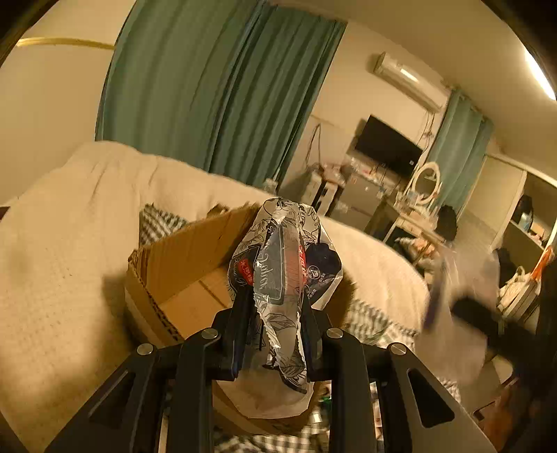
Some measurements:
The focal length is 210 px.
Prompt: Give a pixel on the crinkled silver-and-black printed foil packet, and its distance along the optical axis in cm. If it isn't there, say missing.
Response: column 282, row 268, 10.0 centimeters

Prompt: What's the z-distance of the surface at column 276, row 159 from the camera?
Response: approximately 217.5 centimeters

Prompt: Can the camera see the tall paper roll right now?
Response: no

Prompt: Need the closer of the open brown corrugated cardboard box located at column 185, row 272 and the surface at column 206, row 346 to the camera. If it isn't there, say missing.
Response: the surface at column 206, row 346

